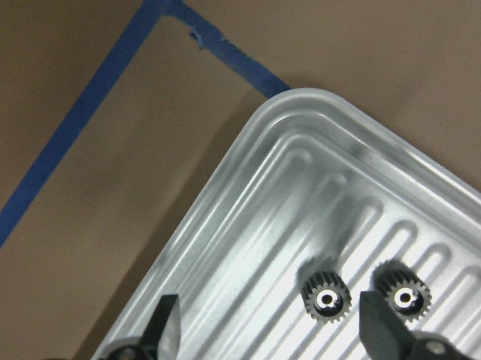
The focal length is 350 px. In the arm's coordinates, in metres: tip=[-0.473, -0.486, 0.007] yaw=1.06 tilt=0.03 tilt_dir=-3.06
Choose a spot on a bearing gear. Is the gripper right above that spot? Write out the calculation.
Bearing gear: at (326, 298)
Going straight down, the gripper lands at: (266, 297)
Error right in the image ≈ 0.028 m
Error up in the image ≈ 0.002 m
Image right, in the arm's axes = (cos(yaw), sin(yaw)) = (cos(1.06), sin(1.06)) = (0.489, 0.872)
Image up, in the arm's axes = (-sin(yaw), cos(yaw)) = (-0.872, 0.489)
Move = error right × image right + error up × image up = 0.028 × (0.489, 0.872) + 0.002 × (-0.872, 0.489) = (0.012, 0.025) m
Goal = tip + move = (-0.473, -0.486) + (0.012, 0.025) = (-0.461, -0.461) m
Distance to move = √(0.012² + 0.025²) = 0.028 m
Lined up (within 0.02 m)? 0.028 ≥ 0.02, so no
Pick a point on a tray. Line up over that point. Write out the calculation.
Tray: at (248, 176)
Going straight down, the gripper lands at: (266, 297)
Error right in the image ≈ -0.008 m
Error up in the image ≈ 0.059 m
Image right, in the arm's axes = (cos(yaw), sin(yaw)) = (cos(1.06), sin(1.06)) = (0.489, 0.872)
Image up, in the arm's axes = (-sin(yaw), cos(yaw)) = (-0.872, 0.489)
Move = error right × image right + error up × image up = -0.008 × (0.489, 0.872) + 0.059 × (-0.872, 0.489) = (-0.055, 0.022) m
Goal = tip + move = (-0.473, -0.486) + (-0.055, 0.022) = (-0.528, -0.464) m
Distance to move = √((-0.055)² + 0.022²) = 0.059 m
Lined up before the move (within 0.02 m)? 0.059 ≥ 0.02, so no
